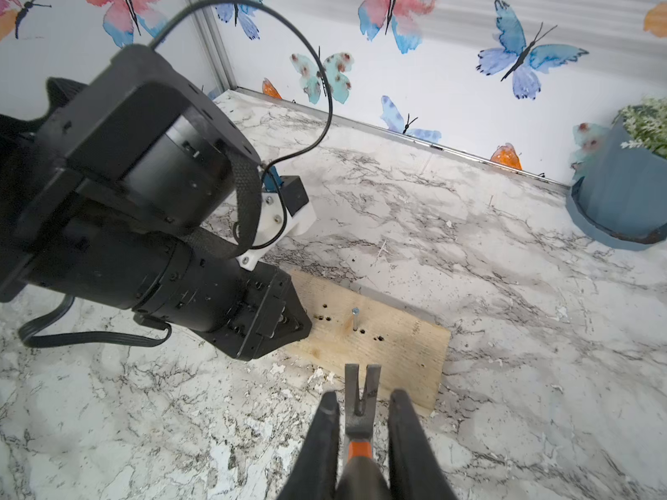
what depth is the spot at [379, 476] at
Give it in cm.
Approximately 6.3 cm.
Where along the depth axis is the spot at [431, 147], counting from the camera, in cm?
Looks like 53.3 cm.
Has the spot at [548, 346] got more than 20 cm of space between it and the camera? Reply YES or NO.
YES.
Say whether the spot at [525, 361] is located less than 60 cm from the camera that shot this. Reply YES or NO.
YES.
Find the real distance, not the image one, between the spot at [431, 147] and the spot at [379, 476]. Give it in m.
Just about 0.557 m.
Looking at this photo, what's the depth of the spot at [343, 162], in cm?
51.4 cm from the camera.
